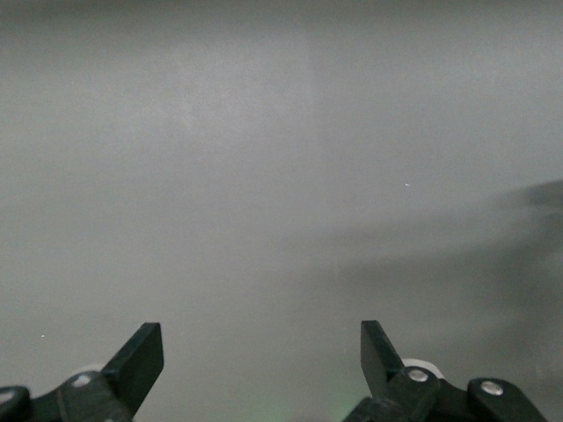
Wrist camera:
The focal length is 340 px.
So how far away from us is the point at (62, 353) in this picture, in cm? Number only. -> 65
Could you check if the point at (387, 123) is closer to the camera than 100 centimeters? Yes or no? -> yes
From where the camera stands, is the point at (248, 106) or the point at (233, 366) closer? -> point at (248, 106)
